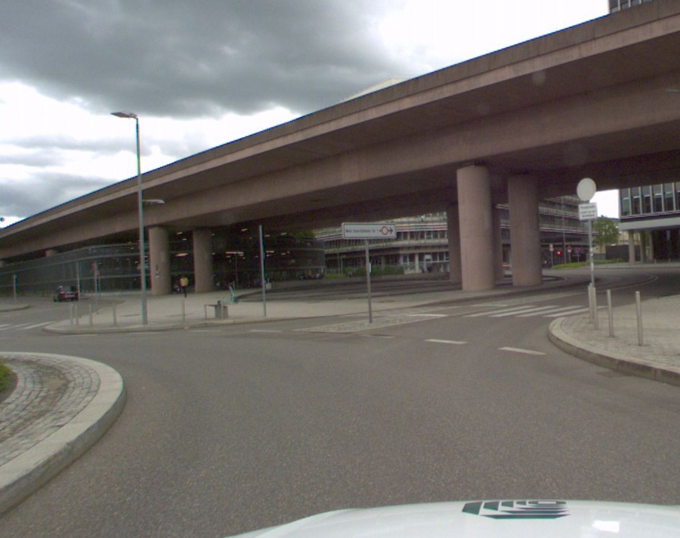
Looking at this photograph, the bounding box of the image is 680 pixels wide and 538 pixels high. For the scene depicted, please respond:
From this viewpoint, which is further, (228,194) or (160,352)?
(228,194)

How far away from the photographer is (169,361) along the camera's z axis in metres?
14.9

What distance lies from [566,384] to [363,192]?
43758mm

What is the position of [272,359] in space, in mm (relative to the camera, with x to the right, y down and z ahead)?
(-1216, 1796, 13652)

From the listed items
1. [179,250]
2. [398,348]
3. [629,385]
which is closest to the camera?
[629,385]

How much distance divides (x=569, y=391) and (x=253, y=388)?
15.0 feet

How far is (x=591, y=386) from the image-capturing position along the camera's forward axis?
24.9 feet

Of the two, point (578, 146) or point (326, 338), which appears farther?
point (578, 146)

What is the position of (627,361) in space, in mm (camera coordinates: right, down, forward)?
(4109, 1332, 8480)

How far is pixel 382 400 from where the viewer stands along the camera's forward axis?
7.98 metres

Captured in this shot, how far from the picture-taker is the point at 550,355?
10.8 metres

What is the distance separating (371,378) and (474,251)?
28380 millimetres

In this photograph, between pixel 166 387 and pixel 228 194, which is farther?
pixel 228 194

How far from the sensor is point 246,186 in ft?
199

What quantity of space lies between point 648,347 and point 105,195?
73063mm

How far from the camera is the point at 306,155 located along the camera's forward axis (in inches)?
1925

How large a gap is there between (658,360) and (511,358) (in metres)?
3.07

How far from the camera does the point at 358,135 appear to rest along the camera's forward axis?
138 ft

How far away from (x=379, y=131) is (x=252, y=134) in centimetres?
1194

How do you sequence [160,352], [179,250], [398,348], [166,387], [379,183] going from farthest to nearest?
[179,250] → [379,183] → [160,352] → [398,348] → [166,387]

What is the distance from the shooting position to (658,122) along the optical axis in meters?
27.1

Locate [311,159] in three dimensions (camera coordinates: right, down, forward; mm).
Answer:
(-1711, -8132, 49853)

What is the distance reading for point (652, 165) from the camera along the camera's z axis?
1660 inches
